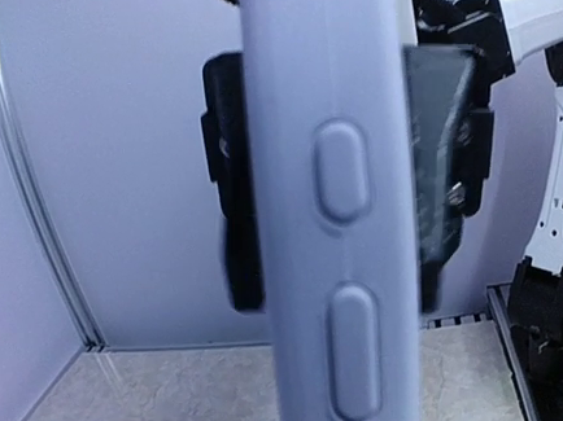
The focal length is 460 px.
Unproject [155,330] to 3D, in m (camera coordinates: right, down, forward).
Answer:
(-0.238, 0.222, 0.815)

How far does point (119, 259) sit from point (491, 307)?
616 mm

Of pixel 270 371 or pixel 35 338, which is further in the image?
pixel 35 338

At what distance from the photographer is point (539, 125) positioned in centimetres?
56.2

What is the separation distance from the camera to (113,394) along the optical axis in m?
0.633

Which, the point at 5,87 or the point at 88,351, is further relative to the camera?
the point at 88,351

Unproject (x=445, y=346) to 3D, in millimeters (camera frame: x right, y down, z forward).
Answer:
(213, 179, 556)

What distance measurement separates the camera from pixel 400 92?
0.149 feet

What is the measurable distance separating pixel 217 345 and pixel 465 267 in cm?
41.1

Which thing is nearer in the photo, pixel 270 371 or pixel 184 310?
pixel 270 371

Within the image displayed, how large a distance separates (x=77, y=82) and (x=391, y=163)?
743mm

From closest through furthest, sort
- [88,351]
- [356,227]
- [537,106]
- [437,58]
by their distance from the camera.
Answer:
[356,227]
[437,58]
[537,106]
[88,351]

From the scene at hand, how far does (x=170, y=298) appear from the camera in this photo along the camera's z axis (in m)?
0.779

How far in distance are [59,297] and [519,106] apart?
2.761ft

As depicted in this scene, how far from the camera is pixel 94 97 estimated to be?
67.6cm

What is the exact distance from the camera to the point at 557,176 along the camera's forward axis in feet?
1.251

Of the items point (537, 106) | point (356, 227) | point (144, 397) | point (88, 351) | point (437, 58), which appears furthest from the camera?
point (88, 351)

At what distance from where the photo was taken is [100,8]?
623 mm

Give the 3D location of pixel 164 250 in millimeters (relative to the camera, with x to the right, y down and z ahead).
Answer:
(-196, 66, 746)

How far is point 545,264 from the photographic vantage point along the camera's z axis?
381mm

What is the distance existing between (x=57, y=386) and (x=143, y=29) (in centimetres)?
59.1

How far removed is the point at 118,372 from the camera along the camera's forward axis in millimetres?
691

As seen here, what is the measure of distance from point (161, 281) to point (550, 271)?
609 mm
